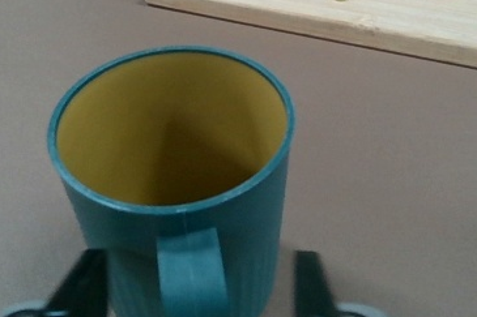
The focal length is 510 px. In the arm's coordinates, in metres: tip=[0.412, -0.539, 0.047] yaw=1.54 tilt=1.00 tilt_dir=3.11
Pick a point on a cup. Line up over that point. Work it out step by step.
Cup: pixel (169, 162)
Spot straight below the gripper: (199, 293)
Offset right in the picture: about -0.018 m
Offset up in the picture: about 0.077 m
Picture right, in the arm's axes = (cos(yaw), sin(yaw)) = (cos(1.54), sin(1.54)) = (0.031, 1.000)
Picture up, in the arm's axes = (-sin(yaw), cos(yaw)) = (-1.000, 0.031)
Move = offset right * picture right + offset up * picture up = -0.018 * (0.031, 1.000) + 0.077 * (-1.000, 0.031) = (-0.078, -0.016) m
New position = tip + move = (0.412, -0.539) + (-0.078, -0.016) = (0.334, -0.555) m
Length of the move = sqrt((-0.078)^2 + (-0.016)^2) = 0.080 m
Lined up already (within 0.02 m)? 0.080 >= 0.02, so no
